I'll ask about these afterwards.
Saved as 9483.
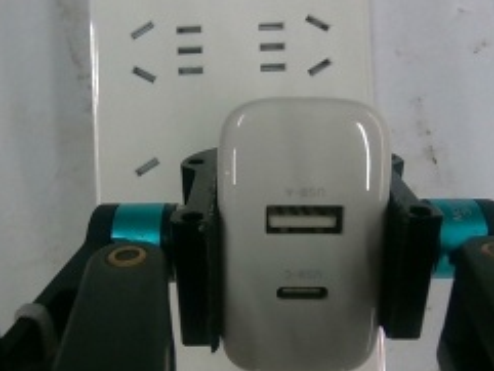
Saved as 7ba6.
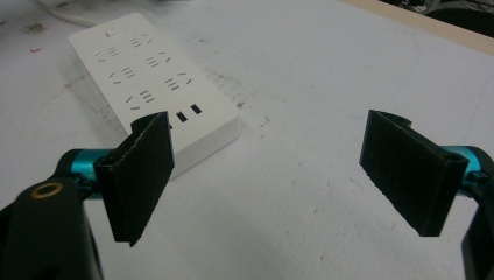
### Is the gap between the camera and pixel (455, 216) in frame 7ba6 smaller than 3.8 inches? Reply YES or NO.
NO

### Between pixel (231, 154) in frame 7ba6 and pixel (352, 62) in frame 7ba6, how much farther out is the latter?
by 2.9 inches

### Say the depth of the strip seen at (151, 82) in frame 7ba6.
I'd estimate 9.1 inches.

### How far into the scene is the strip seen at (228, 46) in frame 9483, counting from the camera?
It's about 5.3 inches away.

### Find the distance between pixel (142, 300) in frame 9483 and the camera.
Roughly 2.6 inches.

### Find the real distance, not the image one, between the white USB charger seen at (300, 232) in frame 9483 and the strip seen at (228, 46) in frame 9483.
Roughly 2.7 inches in a straight line.

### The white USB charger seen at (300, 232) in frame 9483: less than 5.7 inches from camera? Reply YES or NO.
YES

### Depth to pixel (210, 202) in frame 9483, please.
About 3.7 inches.

